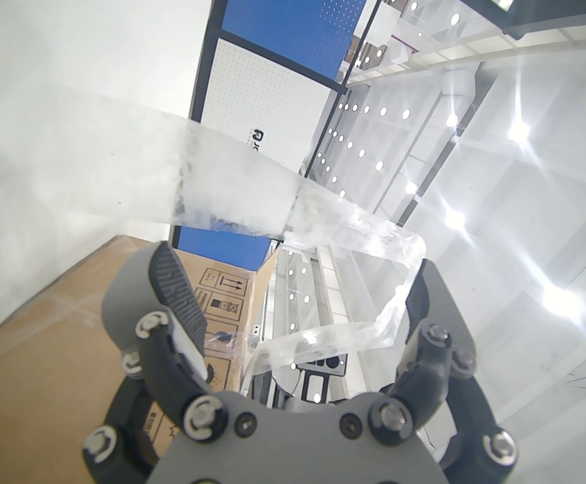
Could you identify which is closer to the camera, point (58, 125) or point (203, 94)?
point (58, 125)

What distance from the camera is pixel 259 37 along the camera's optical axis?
1817 millimetres

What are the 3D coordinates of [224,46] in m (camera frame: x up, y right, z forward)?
(1.448, -0.514, 1.839)

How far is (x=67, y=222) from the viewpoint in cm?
18.8

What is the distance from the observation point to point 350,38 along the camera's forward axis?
1826mm

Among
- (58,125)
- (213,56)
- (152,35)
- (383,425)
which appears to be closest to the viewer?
(383,425)

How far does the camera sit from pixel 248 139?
2.16 metres

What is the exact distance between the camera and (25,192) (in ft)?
0.47

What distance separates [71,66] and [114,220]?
0.489 feet

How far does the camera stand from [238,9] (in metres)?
1.73

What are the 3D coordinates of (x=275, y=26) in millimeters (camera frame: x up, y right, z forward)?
(1561, -132, 1789)

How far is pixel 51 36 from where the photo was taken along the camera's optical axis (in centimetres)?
12.4

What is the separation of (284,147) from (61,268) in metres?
2.17

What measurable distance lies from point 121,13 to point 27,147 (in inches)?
4.51

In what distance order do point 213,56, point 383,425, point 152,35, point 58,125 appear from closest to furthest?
point 383,425, point 58,125, point 152,35, point 213,56

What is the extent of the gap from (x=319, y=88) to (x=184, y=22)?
201.4 cm

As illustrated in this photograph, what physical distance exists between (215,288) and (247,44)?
86.46 inches

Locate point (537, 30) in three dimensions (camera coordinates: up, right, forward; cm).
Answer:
(32.0, 36.6, 32.5)

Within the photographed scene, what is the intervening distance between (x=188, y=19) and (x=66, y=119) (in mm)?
194

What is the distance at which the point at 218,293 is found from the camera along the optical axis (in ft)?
0.84

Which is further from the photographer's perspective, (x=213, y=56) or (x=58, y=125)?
(x=213, y=56)

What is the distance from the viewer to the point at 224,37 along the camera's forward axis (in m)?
1.81
